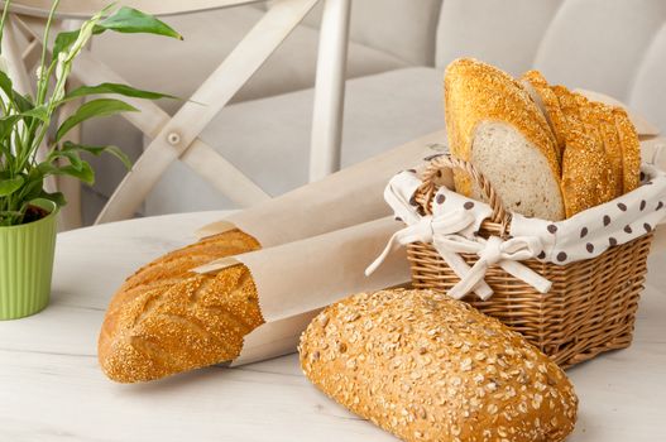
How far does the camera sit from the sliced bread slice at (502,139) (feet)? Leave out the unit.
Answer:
5.4
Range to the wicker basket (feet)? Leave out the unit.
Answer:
5.4
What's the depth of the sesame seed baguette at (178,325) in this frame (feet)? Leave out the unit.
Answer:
5.4
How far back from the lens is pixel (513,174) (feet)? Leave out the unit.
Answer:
5.3
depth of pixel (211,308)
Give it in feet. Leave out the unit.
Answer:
5.5
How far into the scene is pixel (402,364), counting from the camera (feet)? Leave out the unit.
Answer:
5.1
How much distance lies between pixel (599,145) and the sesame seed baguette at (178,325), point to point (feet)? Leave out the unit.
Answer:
1.4
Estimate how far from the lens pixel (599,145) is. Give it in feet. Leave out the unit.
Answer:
5.5
